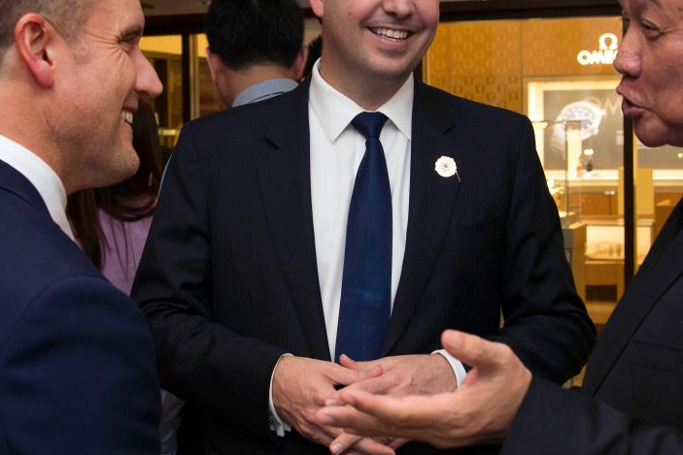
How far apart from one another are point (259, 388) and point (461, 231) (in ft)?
1.67

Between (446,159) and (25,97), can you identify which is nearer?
(25,97)

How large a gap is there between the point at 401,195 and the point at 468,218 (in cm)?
15

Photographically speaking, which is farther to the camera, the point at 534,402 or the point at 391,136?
the point at 391,136

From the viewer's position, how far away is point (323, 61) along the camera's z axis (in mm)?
2264

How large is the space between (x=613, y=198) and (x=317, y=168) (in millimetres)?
4261

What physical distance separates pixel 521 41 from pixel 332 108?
3.95m

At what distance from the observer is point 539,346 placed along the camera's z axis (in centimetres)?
210

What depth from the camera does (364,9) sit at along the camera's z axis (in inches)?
85.1

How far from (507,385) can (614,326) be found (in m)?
0.32

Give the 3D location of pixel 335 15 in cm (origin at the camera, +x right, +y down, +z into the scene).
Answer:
(-1, -45, 221)

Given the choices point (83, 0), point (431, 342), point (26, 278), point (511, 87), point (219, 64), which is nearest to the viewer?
point (26, 278)

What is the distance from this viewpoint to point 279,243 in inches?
81.6

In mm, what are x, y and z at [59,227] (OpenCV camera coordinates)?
(-367, 0, 1393)

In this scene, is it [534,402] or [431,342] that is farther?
[431,342]

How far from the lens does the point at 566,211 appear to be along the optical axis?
19.9 feet

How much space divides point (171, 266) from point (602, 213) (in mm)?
4423

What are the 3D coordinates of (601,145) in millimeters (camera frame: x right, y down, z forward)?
(1521, -482, 6059)

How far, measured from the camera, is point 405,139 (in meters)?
2.20

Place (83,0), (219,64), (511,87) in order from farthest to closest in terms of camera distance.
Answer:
(511,87) > (219,64) > (83,0)

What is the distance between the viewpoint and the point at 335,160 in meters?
2.18

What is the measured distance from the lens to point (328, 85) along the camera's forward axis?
2.22m

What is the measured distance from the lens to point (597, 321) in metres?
6.54
